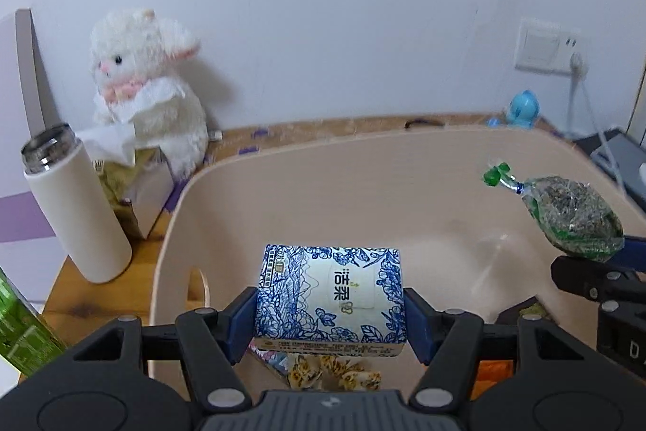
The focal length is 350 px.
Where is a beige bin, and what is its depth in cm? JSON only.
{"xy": [413, 192], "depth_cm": 28.6}
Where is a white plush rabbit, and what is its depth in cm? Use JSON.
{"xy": [136, 48], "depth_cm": 33.9}
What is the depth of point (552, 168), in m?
0.259
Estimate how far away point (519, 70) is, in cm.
51.6
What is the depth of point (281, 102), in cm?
51.9
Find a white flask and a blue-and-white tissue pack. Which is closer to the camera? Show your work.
White flask: at (60, 173), depth ~ 22.2 cm
Blue-and-white tissue pack: at (321, 299), depth ~ 13.8 cm
Compare the depths: 13.8 < 22.2
Closer to the camera: blue-and-white tissue pack
